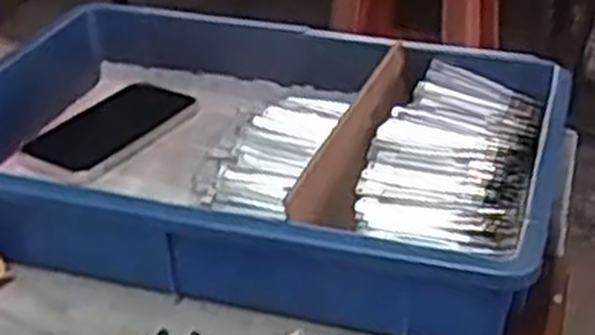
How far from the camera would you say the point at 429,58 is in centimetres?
70.4

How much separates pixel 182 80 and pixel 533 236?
1.278 ft

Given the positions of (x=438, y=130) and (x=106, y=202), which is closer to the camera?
(x=106, y=202)

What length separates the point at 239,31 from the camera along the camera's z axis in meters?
0.767

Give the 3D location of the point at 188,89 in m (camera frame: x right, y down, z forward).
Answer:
(-0.093, -0.067, 0.791)

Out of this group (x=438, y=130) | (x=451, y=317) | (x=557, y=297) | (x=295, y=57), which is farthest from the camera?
(x=295, y=57)

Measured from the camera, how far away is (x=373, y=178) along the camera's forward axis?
2.032ft

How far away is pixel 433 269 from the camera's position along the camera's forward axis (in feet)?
1.609

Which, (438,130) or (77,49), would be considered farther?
(77,49)

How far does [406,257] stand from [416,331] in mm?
60

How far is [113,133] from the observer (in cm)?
74.1

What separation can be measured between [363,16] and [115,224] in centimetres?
145.3

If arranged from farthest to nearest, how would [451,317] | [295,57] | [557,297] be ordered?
1. [295,57]
2. [557,297]
3. [451,317]

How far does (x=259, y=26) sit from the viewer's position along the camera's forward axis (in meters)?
0.758

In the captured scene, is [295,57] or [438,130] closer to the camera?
[438,130]

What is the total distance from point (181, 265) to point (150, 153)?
17.7 cm

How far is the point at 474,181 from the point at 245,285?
17.2cm

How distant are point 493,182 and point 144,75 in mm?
347

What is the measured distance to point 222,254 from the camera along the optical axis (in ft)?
1.755

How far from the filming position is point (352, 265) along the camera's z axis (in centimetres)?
50.8

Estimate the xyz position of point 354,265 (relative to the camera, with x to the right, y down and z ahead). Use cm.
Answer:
(3.2, 5.4, 50.8)

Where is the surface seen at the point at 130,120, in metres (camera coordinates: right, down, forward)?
(-0.139, -0.040, 0.768)

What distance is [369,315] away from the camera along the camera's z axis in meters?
0.535
